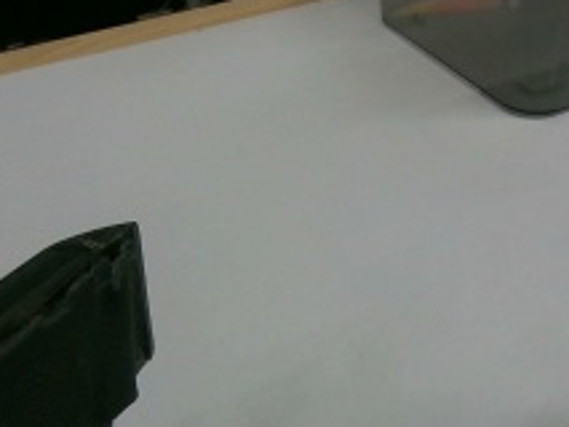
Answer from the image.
1. How far is the spot at (x=279, y=390) to the spot at (x=110, y=62)? [m] Format: JSON
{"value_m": 0.277}
2. Say which is more distant from the camera: the spot at (x=100, y=220) or the spot at (x=279, y=390). Format: JSON
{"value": "spot at (x=100, y=220)"}
3. distance camera the spot at (x=196, y=182)
[m] Format: JSON
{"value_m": 0.275}
4. What depth does the camera see the spot at (x=223, y=214) at? [m] Format: JSON
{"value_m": 0.253}
